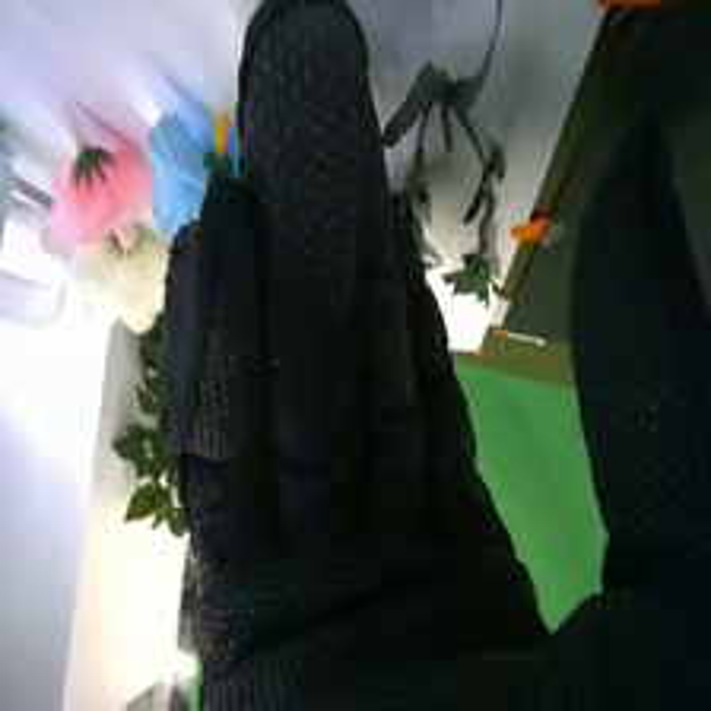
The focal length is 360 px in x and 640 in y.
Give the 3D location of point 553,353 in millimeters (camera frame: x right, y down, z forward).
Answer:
(154, 0, 283)

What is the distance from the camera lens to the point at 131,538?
291.0cm

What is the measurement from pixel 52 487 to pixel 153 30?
3360 millimetres

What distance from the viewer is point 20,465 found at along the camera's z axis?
8.625 feet

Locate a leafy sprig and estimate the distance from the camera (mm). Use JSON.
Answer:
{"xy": [496, 163], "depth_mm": 115}

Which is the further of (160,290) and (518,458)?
(518,458)

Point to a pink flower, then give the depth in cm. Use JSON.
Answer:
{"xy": [99, 195], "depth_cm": 14.6}

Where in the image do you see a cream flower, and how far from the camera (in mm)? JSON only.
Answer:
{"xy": [128, 284], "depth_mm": 234}

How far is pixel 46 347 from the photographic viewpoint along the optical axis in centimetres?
266.1

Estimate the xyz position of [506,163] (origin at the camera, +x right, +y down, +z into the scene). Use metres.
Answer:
(0.047, -0.034, 0.115)

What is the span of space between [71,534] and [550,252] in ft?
10.894

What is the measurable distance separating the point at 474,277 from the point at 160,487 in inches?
127.11

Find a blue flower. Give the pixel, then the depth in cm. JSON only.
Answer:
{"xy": [179, 172], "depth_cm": 12.7}

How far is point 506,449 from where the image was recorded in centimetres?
113.9

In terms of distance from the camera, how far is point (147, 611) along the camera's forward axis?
3.169 meters

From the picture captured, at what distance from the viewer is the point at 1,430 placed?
2663 mm

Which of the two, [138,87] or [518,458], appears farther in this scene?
[518,458]

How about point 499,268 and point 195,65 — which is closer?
point 195,65

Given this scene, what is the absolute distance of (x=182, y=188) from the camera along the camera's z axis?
128 millimetres

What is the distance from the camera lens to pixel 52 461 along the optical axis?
2.604m

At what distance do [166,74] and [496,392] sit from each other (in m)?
1.165
